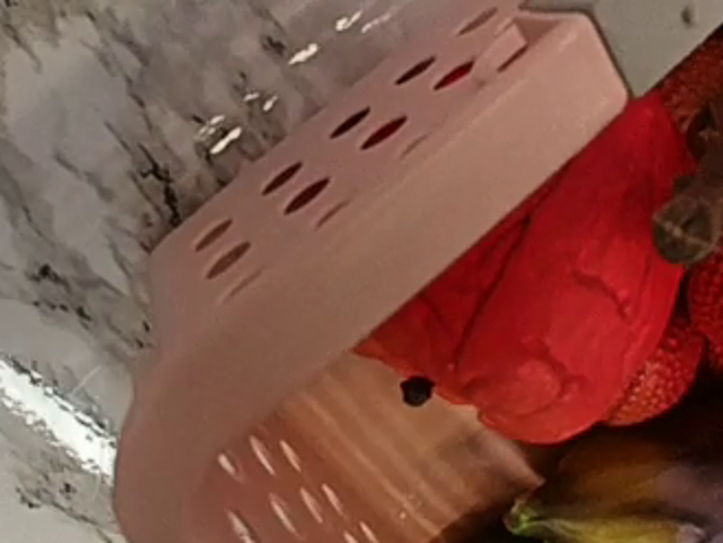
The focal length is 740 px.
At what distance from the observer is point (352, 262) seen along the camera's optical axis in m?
0.062

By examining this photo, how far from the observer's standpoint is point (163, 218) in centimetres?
13.9

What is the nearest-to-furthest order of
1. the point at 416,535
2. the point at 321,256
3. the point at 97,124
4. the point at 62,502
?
the point at 321,256
the point at 97,124
the point at 62,502
the point at 416,535

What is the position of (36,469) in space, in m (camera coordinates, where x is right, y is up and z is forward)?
(-0.068, -0.043, 0.144)

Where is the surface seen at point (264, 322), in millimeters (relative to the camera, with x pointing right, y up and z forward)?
(-8, -4, 61)

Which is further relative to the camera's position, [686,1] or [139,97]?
[139,97]

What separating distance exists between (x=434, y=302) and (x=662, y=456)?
0.081m

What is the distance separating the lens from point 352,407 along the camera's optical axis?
16.2 cm

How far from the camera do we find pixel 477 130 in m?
0.062

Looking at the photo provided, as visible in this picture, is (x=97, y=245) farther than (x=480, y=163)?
Yes

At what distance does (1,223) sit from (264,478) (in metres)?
0.069

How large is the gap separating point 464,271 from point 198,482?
0.170ft

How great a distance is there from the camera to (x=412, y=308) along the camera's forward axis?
107 millimetres

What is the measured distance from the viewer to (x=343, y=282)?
0.062 metres

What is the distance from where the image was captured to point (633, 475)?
15.1 centimetres

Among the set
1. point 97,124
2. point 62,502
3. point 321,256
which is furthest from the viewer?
point 62,502

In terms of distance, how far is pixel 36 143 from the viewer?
4.92 inches

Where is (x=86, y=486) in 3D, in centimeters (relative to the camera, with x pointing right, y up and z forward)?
(-5.9, -4.8, 14.9)

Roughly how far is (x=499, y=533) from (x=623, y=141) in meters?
0.120

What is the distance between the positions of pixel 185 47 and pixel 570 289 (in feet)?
0.265

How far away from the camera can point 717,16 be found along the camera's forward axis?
0.068 meters

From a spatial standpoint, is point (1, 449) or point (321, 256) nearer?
point (321, 256)

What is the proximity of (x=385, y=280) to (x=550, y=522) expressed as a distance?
0.366 feet
